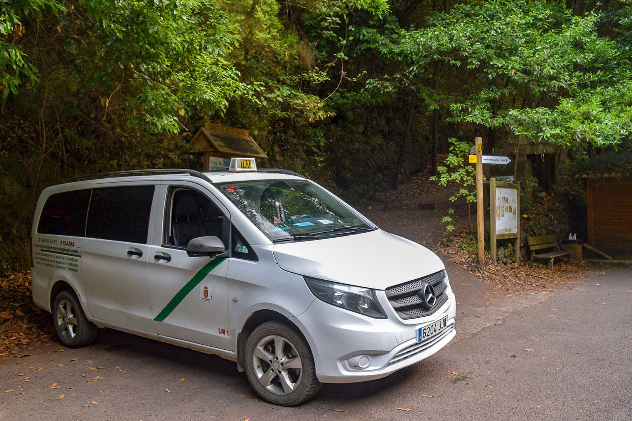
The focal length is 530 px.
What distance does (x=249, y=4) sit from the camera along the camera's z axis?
10.3 m

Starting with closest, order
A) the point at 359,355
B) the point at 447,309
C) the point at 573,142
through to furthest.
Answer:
the point at 359,355 < the point at 447,309 < the point at 573,142

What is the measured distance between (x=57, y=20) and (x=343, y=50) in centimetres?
796

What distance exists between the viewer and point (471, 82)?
1453 cm

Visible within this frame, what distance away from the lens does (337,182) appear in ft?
67.5

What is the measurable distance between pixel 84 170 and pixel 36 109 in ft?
4.51

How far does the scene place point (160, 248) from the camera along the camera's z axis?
5.28 meters

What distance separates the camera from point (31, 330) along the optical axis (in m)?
7.37

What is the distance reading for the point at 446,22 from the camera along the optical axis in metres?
13.5

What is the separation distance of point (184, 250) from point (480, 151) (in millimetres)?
7641

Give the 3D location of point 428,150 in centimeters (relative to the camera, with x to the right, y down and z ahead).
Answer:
(532, -283, 2475)

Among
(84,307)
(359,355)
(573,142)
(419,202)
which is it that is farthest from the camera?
(419,202)

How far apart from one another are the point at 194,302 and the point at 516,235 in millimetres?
8826

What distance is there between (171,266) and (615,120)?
30.5 feet

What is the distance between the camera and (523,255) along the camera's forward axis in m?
12.4

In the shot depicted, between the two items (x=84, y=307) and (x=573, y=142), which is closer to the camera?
(x=84, y=307)

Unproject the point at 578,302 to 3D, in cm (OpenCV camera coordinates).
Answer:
(426, 150, 852)

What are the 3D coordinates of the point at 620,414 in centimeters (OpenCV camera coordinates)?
(236, 158, 407)

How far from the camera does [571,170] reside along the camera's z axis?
15.5 meters

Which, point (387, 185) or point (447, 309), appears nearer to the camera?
point (447, 309)

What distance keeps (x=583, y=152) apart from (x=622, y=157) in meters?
4.90

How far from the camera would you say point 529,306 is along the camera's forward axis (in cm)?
832

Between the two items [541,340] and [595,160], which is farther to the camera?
[595,160]
